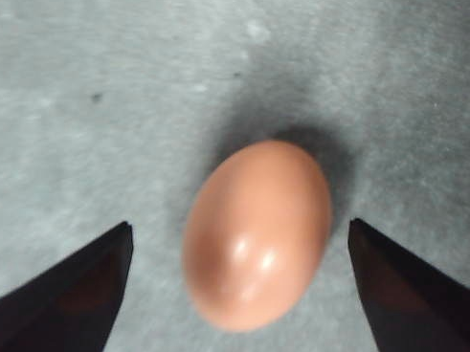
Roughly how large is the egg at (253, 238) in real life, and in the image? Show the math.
Physical size: about 5.9 cm
Edges: (215, 325), (296, 145)
Apparent size = sqrt((296 - 215)^2 + (325 - 145)^2) = 197 px
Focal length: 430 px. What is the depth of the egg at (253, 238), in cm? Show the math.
Distance from the camera = focal length * physical size / apparent size = 430 * 5.9 / 197 = 12.9 cm
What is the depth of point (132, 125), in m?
0.170
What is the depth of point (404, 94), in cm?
15.3
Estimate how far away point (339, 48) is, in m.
0.159
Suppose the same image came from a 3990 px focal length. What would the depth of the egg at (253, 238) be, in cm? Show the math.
Distance from the camera = focal length * physical size / apparent size = 3990 * 5.9 / 197 = 119.5 cm
